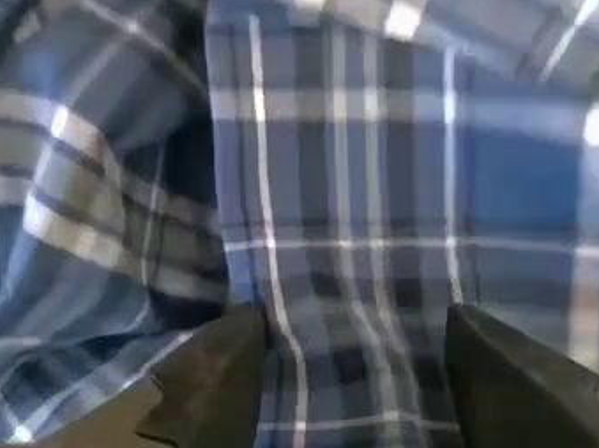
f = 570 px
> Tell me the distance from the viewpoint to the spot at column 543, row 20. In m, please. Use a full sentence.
Seen from the camera, the spot at column 543, row 20 lies at a depth of 0.109 m.
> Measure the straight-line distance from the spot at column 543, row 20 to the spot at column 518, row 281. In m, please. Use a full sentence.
The direct distance between the spot at column 543, row 20 and the spot at column 518, row 281 works out to 0.051 m.
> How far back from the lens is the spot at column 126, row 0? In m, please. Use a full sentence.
The camera's distance to the spot at column 126, row 0 comes out to 0.119 m.
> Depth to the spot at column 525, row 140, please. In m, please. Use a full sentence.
The spot at column 525, row 140 appears at a camera distance of 0.110 m.
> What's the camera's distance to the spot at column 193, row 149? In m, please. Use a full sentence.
The image puts the spot at column 193, row 149 at a depth of 0.131 m.
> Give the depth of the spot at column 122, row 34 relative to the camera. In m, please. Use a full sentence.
The spot at column 122, row 34 is at a depth of 0.118 m.
